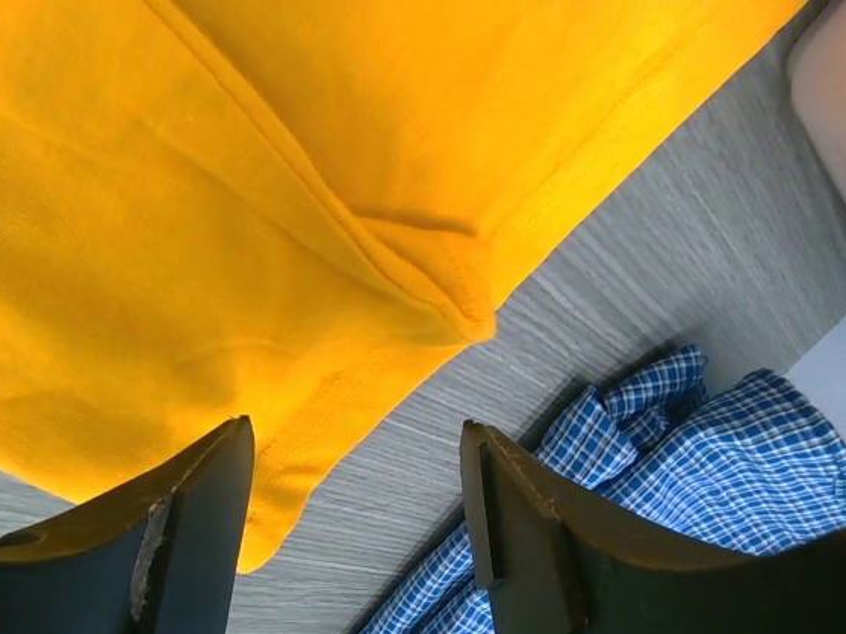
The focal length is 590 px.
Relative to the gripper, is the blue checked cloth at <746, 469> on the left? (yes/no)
No
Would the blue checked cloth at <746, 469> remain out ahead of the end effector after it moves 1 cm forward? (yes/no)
Yes
